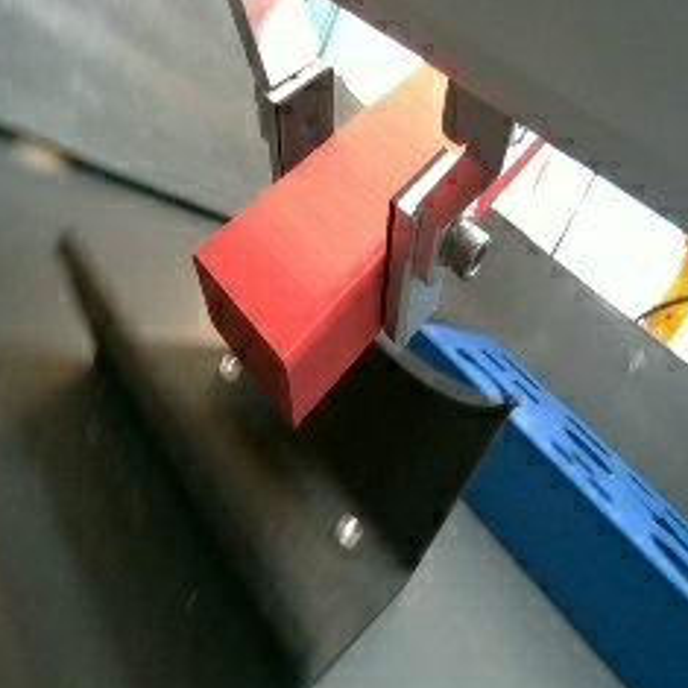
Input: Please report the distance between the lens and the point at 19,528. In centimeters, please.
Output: 11.0 cm
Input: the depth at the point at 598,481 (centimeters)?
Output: 30.0 cm
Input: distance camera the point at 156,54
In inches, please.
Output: 13.7 in
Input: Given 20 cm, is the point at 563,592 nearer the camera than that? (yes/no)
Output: no
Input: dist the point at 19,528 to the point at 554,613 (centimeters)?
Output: 25.7 cm
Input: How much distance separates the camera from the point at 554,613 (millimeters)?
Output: 254 mm
